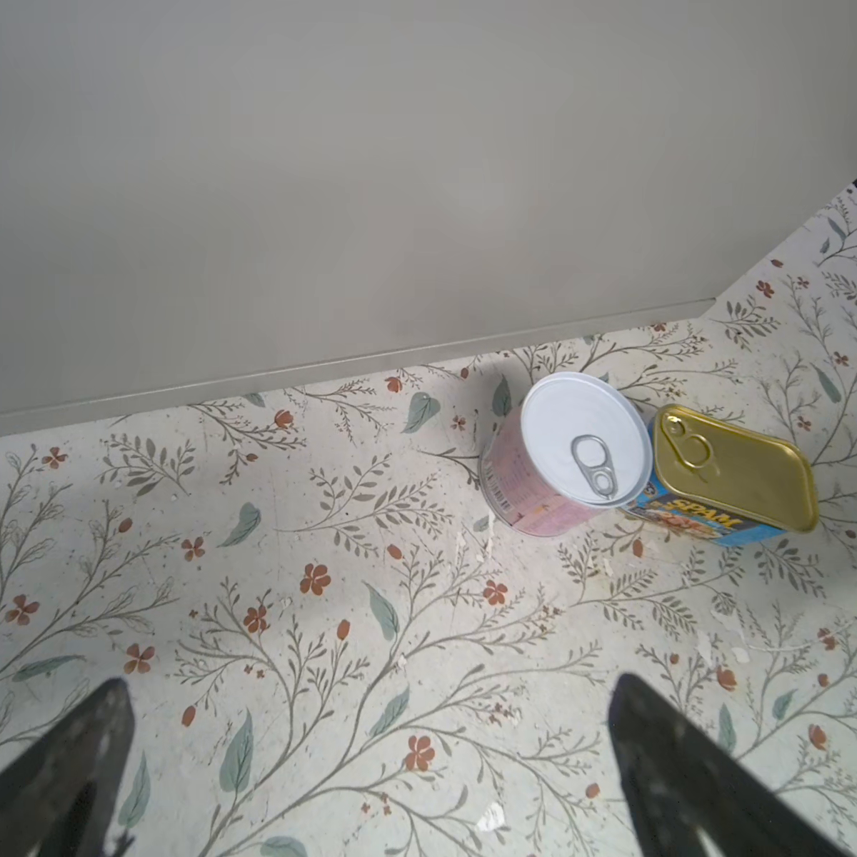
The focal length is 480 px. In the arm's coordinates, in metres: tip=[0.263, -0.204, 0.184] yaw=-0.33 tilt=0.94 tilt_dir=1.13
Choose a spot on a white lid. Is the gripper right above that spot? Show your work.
White lid: pixel (575, 406)
Spot straight below the gripper: (311, 697)
Gap right in the picture ≈ 0.136 m
Gap up in the picture ≈ 0.133 m
Picture right, in the arm's axes = (cos(yaw), sin(yaw)) = (cos(-0.33), sin(-0.33)) = (0.946, -0.324)
Picture up, in the arm's axes = (-sin(yaw), cos(yaw)) = (0.324, 0.946)
Move = gap right · picture right + gap up · picture up = 0.136 · (0.946, -0.324) + 0.133 · (0.324, 0.946) = (0.172, 0.082) m
Goal = tip + move = (0.263, -0.204) + (0.172, 0.082) = (0.435, -0.122) m
Length of the move = √(0.172² + 0.082²) = 0.191 m
Lined up (within 0.02 m)? 0.191 ≥ 0.02, so no
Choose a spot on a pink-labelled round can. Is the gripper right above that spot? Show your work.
Pink-labelled round can: pixel (570, 456)
Spot straight below the gripper: (311, 697)
Gap right in the picture ≈ 0.127 m
Gap up in the picture ≈ 0.105 m
Picture right, in the arm's axes = (cos(yaw), sin(yaw)) = (cos(-0.33), sin(-0.33)) = (0.946, -0.324)
Picture up, in the arm's axes = (-sin(yaw), cos(yaw)) = (0.324, 0.946)
Move = gap right · picture right + gap up · picture up = 0.127 · (0.946, -0.324) + 0.105 · (0.324, 0.946) = (0.154, 0.058) m
Goal = tip + move = (0.263, -0.204) + (0.154, 0.058) = (0.417, -0.146) m
Length of the move = √(0.154² + 0.058²) = 0.165 m
Lined up (within 0.02 m)? 0.165 ≥ 0.02, so no
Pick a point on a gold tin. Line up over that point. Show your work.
Gold tin: pixel (732, 483)
Spot straight below the gripper: (311, 697)
Gap right in the picture ≈ 0.235 m
Gap up in the picture ≈ 0.101 m
Picture right, in the arm's axes = (cos(yaw), sin(yaw)) = (cos(-0.33), sin(-0.33)) = (0.946, -0.324)
Picture up, in the arm's axes = (-sin(yaw), cos(yaw)) = (0.324, 0.946)
Move = gap right · picture right + gap up · picture up = 0.235 · (0.946, -0.324) + 0.101 · (0.324, 0.946) = (0.255, 0.019) m
Goal = tip + move = (0.263, -0.204) + (0.255, 0.019) = (0.518, -0.185) m
Length of the move = √(0.255² + 0.019²) = 0.256 m
Lined up already (within 0.02 m)? 0.256 ≥ 0.02, so no
